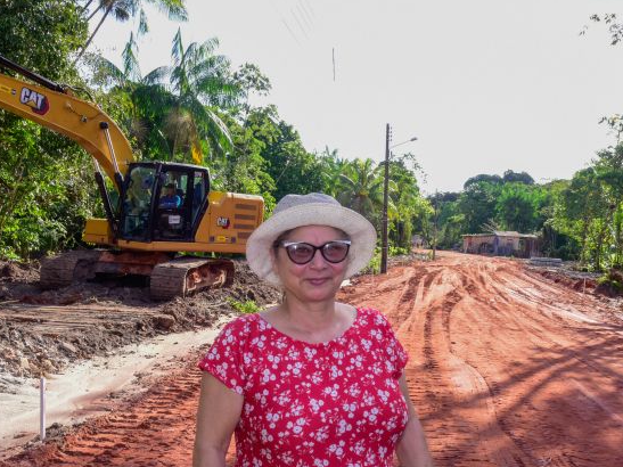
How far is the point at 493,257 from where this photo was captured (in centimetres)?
5827

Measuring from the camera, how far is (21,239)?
19.5 m

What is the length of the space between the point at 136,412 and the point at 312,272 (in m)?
4.77

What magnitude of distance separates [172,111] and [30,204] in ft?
39.3

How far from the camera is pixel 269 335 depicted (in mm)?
2032

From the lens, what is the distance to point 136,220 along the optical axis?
1355 centimetres

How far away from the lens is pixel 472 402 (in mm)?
6918

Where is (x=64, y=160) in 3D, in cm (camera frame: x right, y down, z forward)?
(-633, -188, 1748)

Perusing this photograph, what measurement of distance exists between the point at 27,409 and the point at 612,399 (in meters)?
5.97

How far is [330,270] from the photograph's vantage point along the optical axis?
222 cm

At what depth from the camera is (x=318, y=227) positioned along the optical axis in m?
2.28

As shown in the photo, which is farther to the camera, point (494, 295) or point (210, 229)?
point (494, 295)

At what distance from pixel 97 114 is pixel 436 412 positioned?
9332 mm

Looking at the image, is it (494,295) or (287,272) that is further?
(494,295)

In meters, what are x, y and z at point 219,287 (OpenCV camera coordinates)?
(-2.17, 1.27, 15.87)

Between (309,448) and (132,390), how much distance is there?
585 centimetres

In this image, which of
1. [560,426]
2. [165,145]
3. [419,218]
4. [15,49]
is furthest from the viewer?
[419,218]

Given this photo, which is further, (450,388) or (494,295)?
(494,295)

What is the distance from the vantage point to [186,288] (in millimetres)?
13172

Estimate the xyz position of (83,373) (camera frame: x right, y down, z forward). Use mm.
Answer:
(-2693, 1651, 7957)

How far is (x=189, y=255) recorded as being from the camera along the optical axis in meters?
15.7

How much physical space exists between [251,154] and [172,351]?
2644cm

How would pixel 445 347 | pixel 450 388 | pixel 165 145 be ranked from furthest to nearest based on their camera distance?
pixel 165 145 → pixel 445 347 → pixel 450 388
